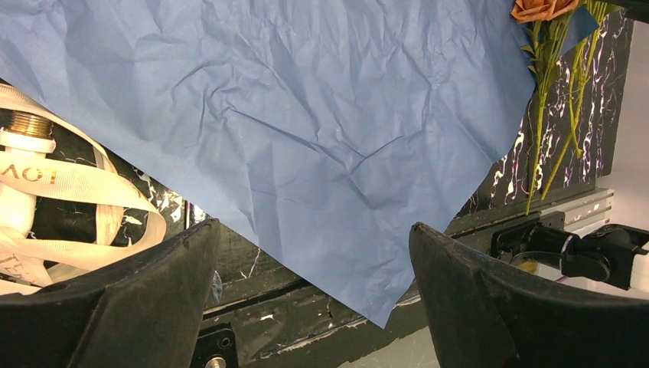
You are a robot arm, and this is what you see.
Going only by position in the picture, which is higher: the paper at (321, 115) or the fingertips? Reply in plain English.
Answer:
In the picture, the paper at (321, 115) appears higher than the fingertips.
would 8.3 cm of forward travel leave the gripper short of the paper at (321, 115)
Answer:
yes
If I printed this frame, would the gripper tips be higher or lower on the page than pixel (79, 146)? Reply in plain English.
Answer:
The gripper tips are lower in the frame.
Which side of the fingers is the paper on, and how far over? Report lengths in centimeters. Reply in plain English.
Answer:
Centering the tool tip on the paper calls for a sideways translation of 0.5 cm to the right.
